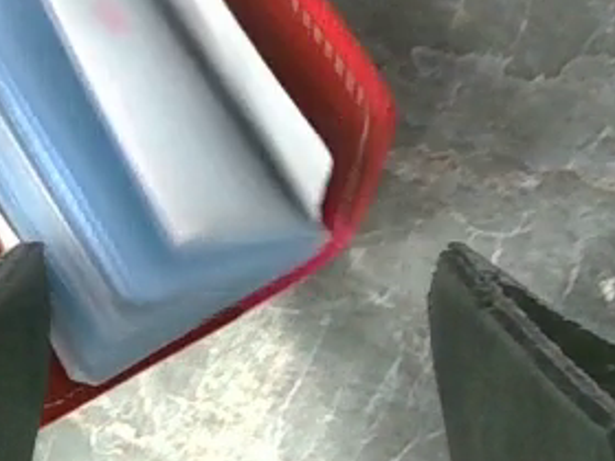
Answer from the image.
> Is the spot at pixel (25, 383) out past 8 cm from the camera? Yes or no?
Yes
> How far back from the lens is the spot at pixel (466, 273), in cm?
About 13.0 cm
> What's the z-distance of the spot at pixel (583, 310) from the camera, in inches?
About 7.3 in
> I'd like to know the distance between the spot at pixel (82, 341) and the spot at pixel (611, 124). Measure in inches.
About 4.2 in
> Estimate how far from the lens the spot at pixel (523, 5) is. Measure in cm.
About 19.2 cm
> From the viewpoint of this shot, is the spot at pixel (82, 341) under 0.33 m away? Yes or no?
Yes
